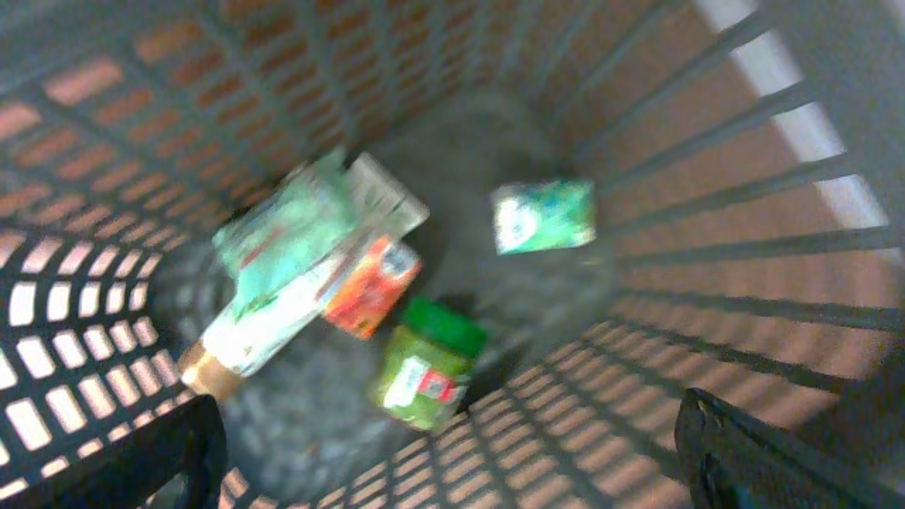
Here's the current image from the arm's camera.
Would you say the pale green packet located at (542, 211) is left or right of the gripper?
Right!
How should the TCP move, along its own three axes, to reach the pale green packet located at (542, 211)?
Right by 2.8 inches, down by 2.3 inches, forward by 10.9 inches.
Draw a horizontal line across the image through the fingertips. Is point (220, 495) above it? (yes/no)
No.
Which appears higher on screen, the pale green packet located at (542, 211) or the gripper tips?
The pale green packet located at (542, 211).
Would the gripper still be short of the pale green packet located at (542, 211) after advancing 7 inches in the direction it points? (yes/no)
Yes.
